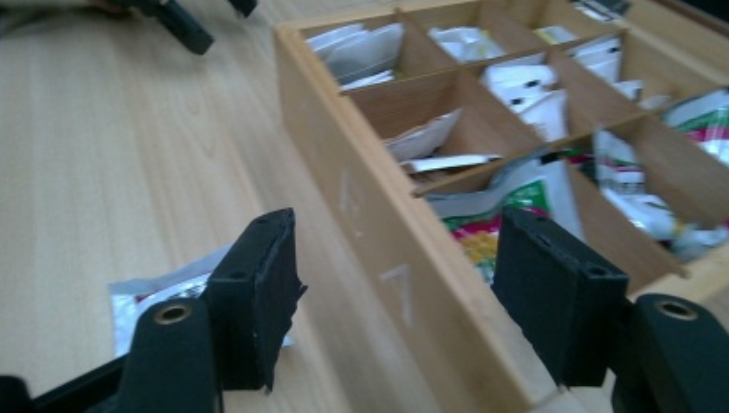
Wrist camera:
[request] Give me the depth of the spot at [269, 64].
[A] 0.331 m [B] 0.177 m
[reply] A
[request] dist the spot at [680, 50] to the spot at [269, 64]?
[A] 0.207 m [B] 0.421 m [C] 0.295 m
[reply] C
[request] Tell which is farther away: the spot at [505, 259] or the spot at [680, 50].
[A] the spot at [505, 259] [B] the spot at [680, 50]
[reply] B
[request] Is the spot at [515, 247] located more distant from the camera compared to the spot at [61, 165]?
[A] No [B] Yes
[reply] A
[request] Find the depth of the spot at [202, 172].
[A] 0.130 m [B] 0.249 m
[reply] B
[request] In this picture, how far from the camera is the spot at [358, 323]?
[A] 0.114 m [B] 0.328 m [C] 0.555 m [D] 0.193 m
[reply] D
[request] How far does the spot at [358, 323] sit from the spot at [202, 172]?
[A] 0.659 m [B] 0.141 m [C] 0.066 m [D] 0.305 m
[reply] B
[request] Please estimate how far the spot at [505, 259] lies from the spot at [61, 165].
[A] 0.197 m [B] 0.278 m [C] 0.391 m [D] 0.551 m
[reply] B
